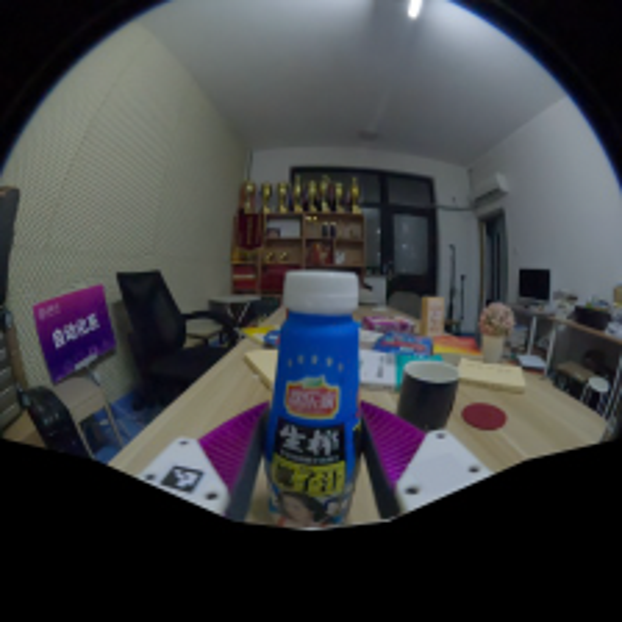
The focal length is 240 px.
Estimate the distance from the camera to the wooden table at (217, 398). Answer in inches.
15.1 inches

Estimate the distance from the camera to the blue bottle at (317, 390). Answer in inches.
4.4 inches

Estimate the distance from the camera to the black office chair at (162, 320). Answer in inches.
50.6 inches

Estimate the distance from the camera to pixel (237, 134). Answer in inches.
95.2 inches

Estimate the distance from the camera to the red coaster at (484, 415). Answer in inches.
12.0 inches

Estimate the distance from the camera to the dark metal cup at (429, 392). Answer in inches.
9.6 inches

